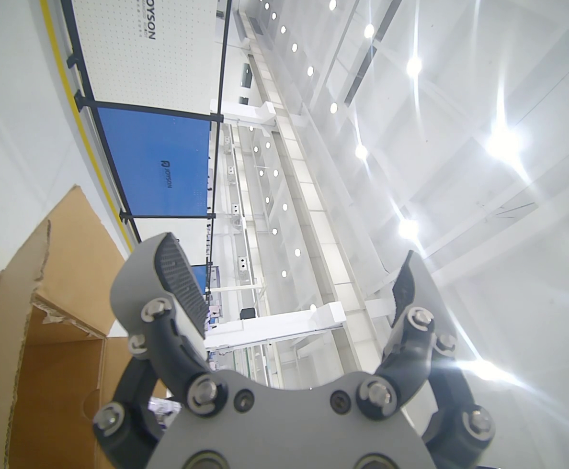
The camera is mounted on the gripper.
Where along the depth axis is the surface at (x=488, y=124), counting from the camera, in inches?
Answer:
119.9 inches or so.
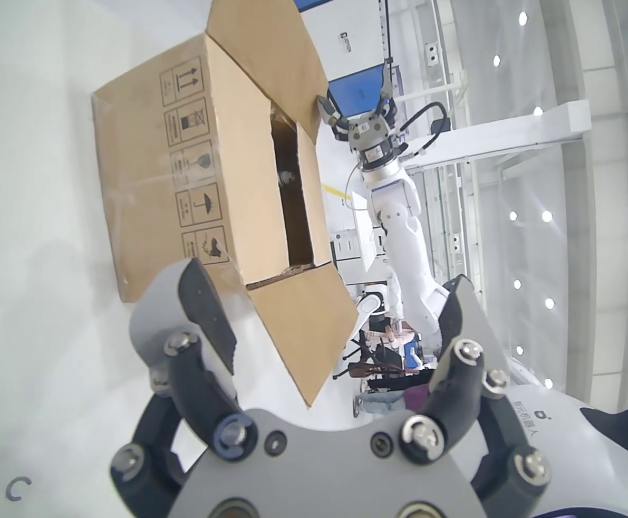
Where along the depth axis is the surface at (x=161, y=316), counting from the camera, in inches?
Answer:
3.4 inches or so.
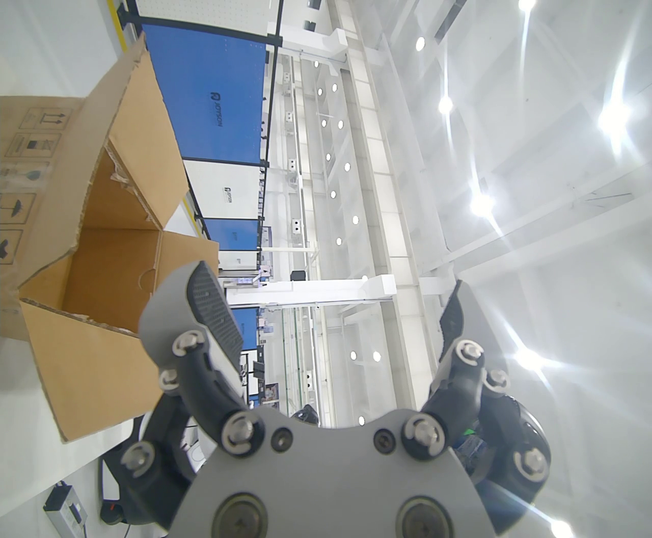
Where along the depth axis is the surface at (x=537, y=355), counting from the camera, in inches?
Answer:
133.8 inches or so.
